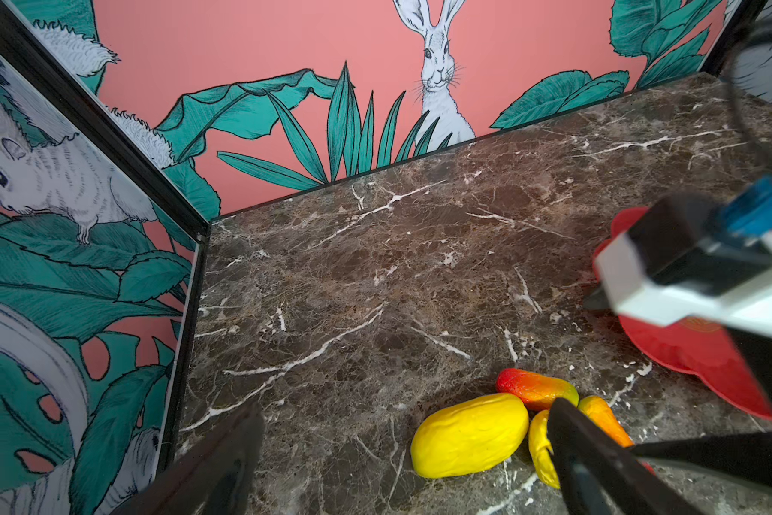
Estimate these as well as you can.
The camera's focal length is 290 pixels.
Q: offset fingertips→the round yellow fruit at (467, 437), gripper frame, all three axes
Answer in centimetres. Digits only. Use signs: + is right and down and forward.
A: (+6.2, +18.9, +11.2)
